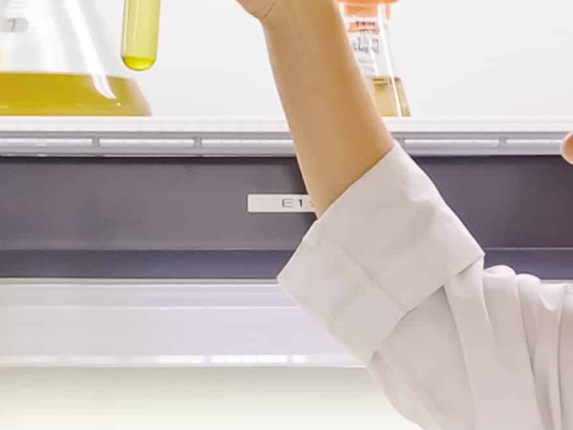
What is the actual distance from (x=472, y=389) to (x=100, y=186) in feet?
1.20

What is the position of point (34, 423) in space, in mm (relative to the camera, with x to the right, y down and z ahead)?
(-286, 236, 1604)

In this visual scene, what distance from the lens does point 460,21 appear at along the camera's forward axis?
1603 millimetres

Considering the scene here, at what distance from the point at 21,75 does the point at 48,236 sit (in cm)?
17

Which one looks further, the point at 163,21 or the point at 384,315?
the point at 163,21

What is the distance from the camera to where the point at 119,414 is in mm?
1610

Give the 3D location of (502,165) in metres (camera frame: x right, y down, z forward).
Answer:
(0.18, -0.04, 1.18)

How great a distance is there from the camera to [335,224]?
3.83 ft

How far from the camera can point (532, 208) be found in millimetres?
1172

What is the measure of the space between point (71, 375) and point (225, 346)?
17.9 inches

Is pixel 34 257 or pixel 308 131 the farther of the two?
pixel 34 257

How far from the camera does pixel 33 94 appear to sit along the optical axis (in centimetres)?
123

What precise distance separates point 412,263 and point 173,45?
20.2 inches

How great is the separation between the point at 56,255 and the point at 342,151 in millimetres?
509

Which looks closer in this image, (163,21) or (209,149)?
(209,149)

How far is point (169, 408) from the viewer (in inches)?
63.5

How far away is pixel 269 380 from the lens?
1617mm

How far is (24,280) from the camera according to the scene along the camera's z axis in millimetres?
1563

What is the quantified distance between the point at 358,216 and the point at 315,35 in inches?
6.3

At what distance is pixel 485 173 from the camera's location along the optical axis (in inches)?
46.6

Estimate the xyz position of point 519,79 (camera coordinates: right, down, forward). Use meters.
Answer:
(0.26, -0.15, 1.59)
